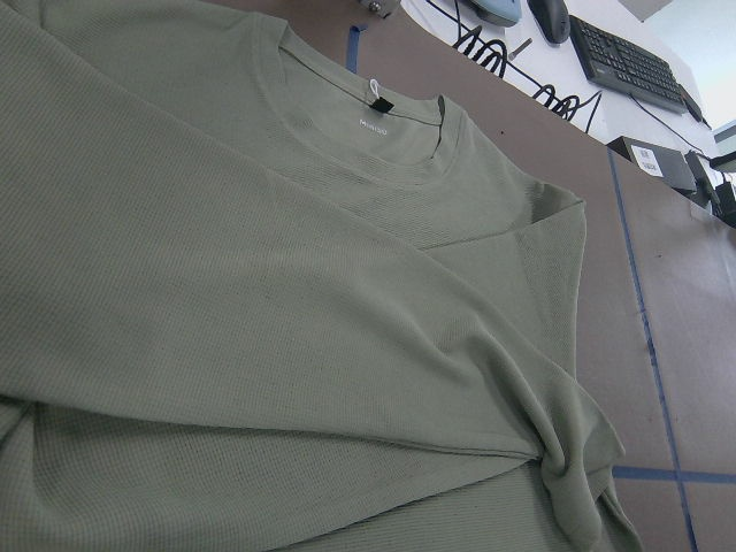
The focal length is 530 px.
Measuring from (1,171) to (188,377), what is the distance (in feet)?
0.43

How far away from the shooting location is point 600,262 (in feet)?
1.90

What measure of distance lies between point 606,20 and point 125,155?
126.9cm

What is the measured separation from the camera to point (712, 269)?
776mm

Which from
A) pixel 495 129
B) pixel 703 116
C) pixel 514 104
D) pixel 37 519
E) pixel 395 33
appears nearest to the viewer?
pixel 37 519

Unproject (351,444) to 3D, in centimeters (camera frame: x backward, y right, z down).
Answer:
(-31.4, -1.0, 9.7)

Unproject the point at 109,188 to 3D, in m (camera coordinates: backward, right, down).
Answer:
(-0.283, -0.137, -0.048)

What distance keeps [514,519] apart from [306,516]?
17.1 cm

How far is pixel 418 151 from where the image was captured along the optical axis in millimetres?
452

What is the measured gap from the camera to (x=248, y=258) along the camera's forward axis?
1.044ft

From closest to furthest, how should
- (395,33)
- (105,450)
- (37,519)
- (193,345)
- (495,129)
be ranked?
(37,519)
(105,450)
(193,345)
(395,33)
(495,129)

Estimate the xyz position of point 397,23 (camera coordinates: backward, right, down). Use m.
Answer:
(-0.494, 0.027, -0.236)

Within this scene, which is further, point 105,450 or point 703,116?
point 703,116

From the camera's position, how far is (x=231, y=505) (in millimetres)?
260

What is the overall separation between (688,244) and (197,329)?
28.28 inches

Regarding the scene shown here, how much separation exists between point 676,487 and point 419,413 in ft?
1.10

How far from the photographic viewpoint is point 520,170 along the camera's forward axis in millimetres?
538

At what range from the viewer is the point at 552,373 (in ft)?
1.43

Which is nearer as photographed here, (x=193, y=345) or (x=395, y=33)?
(x=193, y=345)

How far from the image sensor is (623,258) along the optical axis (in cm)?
61.7

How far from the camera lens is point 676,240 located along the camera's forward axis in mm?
730

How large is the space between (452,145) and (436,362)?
0.21m

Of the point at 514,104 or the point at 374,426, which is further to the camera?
the point at 514,104
